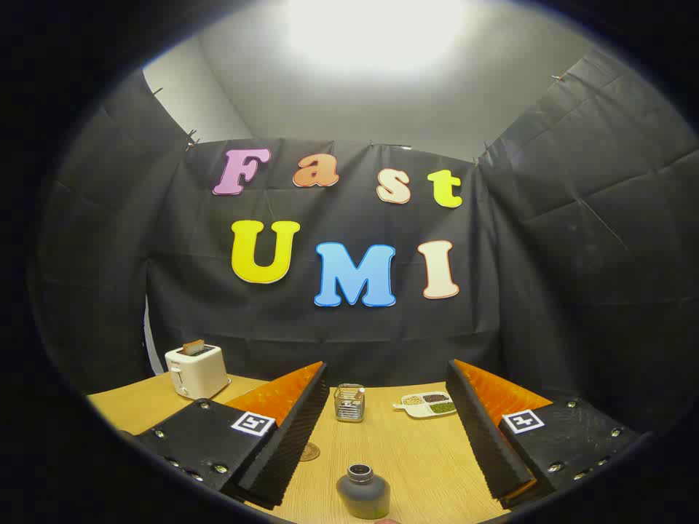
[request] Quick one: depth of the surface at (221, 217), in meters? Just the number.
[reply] 1.068
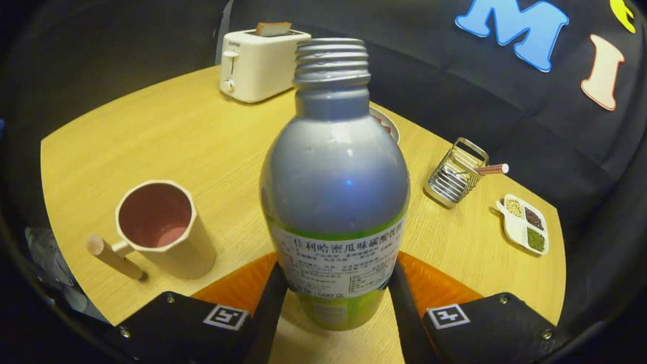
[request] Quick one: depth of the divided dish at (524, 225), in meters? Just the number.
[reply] 0.349
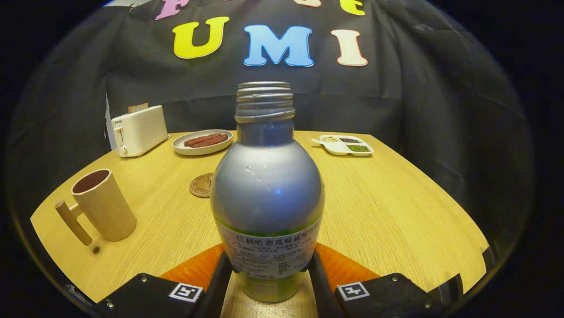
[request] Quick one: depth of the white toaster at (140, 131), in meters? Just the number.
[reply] 0.468
